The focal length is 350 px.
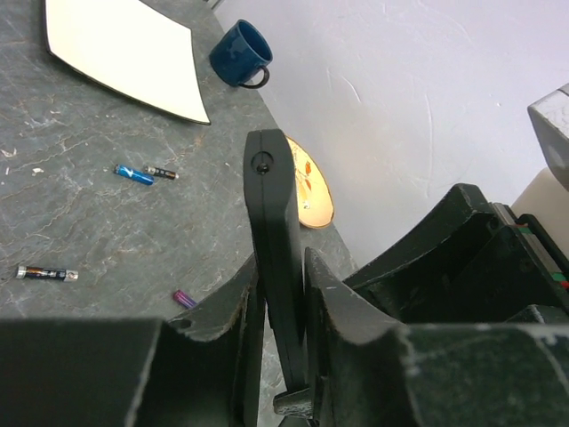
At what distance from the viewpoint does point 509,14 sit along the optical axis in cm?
56.5

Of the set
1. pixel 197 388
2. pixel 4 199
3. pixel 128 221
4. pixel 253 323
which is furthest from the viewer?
pixel 128 221

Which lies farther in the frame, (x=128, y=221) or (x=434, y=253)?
(x=128, y=221)

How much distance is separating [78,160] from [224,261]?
0.651 feet

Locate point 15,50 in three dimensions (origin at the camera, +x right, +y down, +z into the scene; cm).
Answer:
(-27.9, -16.7, 35.2)

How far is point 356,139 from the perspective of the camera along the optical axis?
2.371 feet

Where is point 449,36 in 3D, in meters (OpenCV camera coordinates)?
(0.282, -0.315, 0.611)

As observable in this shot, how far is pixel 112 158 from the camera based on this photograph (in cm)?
38.4

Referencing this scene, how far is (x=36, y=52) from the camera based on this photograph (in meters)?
0.368

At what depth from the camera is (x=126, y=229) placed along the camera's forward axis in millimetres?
358

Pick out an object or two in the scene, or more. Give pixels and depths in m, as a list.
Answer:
- black remote control (271, 213): 0.086 m

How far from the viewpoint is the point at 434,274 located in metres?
0.169

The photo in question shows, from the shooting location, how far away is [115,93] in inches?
16.90

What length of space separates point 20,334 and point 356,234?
0.757 metres

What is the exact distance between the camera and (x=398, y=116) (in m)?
0.678

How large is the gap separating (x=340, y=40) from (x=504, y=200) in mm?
439

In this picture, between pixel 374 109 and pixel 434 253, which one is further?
pixel 374 109
